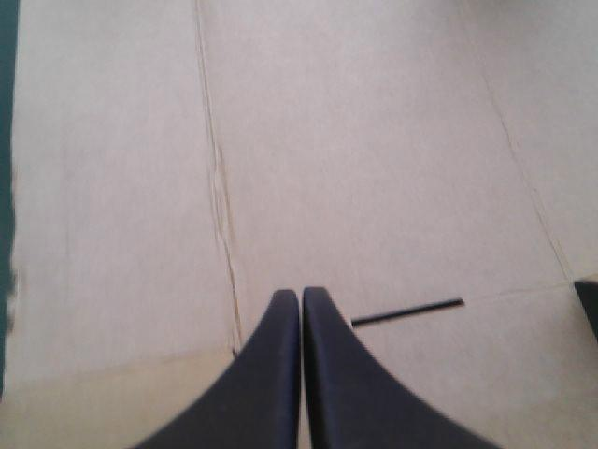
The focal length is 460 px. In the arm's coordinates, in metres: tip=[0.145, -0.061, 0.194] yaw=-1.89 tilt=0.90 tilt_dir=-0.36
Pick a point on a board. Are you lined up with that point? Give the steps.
Board: at (374, 141)
Going straight down, the gripper lands at: (289, 398)
Error right in the image ~ 0.059 m
Error up in the image ~ 0.160 m
Image right, in the arm's axes = (cos(yaw), sin(yaw)) = (cos(-1.89), sin(-1.89)) = (-0.314, -0.949)
Image up, in the arm's axes = (-sin(yaw), cos(yaw)) = (0.949, -0.314)
Move = error right * image right + error up * image up = 0.059 * (-0.314, -0.949) + 0.160 * (0.949, -0.314) = (0.133, -0.106) m
Goal = tip + move = (0.145, -0.061) + (0.133, -0.106) = (0.278, -0.167) m
Length of the move = sqrt(0.133**2 + (-0.106)**2) = 0.170 m
Lined up (within 0.02 m)? 0.170 >= 0.02, so no
